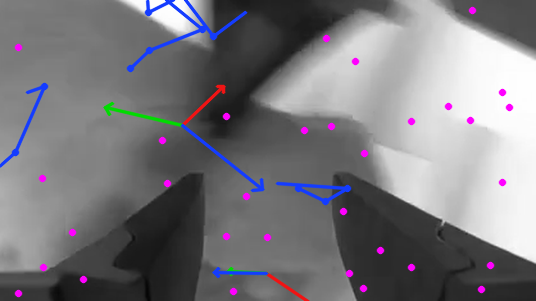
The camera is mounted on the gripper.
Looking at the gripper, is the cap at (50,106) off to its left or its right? Left.
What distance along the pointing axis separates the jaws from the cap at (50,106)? 7.8 cm.
